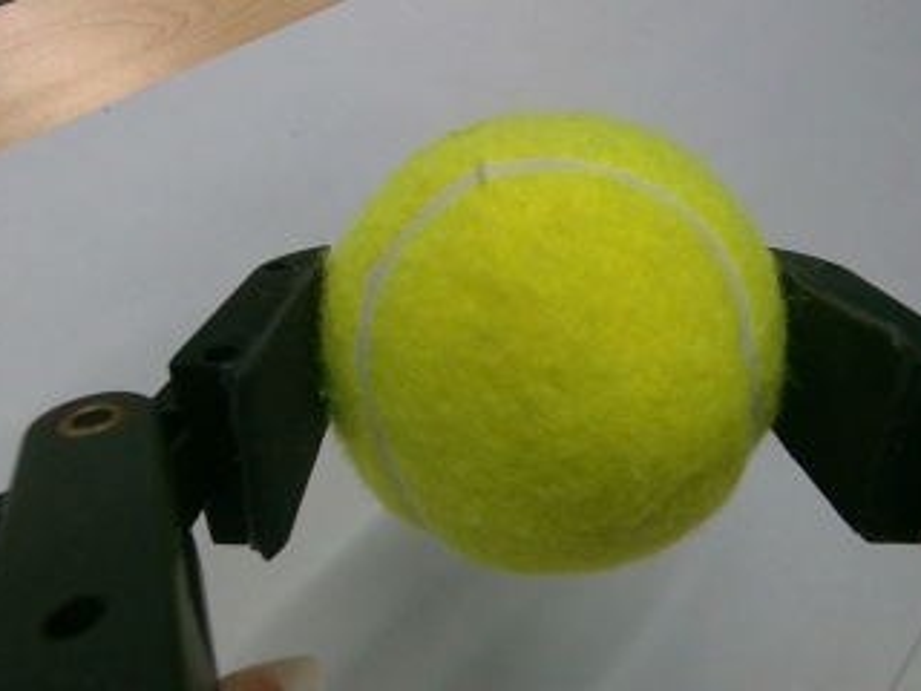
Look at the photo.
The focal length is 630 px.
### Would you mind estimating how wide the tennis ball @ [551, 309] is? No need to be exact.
7 centimetres

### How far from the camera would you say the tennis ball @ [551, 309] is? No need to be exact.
8 centimetres

